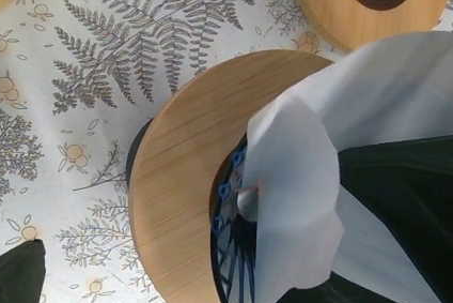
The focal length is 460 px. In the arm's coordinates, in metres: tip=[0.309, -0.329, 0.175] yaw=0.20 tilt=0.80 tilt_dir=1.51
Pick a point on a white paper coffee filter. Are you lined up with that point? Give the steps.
White paper coffee filter: at (421, 85)
Going straight down, the gripper lands at: (142, 235)
Error right in the image ≈ 0.060 m
Error up in the image ≈ 0.050 m
Image right, in the arm's axes = (cos(yaw), sin(yaw)) = (cos(0.20), sin(0.20)) = (0.980, 0.199)
Image up, in the arm's axes = (-sin(yaw), cos(yaw)) = (-0.199, 0.980)
Move = error right × image right + error up × image up = 0.060 × (0.980, 0.199) + 0.050 × (-0.199, 0.980) = (0.049, 0.061) m
Goal = tip + move = (0.309, -0.329) + (0.049, 0.061) = (0.358, -0.268) m
Length of the move = √(0.049² + 0.061²) = 0.078 m
Lined up (within 0.02 m)? 0.078 ≥ 0.02, so no
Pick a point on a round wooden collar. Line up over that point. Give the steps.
Round wooden collar: at (198, 127)
Going straight down, the gripper lands at: (142, 235)
Error right in the image ≈ 0.021 m
Error up in the image ≈ 0.041 m
Image right, in the arm's axes = (cos(yaw), sin(yaw)) = (cos(0.20), sin(0.20)) = (0.980, 0.199)
Image up, in the arm's axes = (-sin(yaw), cos(yaw)) = (-0.199, 0.980)
Move = error right × image right + error up × image up = 0.021 × (0.980, 0.199) + 0.041 × (-0.199, 0.980) = (0.012, 0.044) m
Goal = tip + move = (0.309, -0.329) + (0.012, 0.044) = (0.321, -0.285) m
Length of the move = √(0.012² + 0.044²) = 0.046 m
Lined up before the move (within 0.02 m)? 0.046 ≥ 0.02, so no
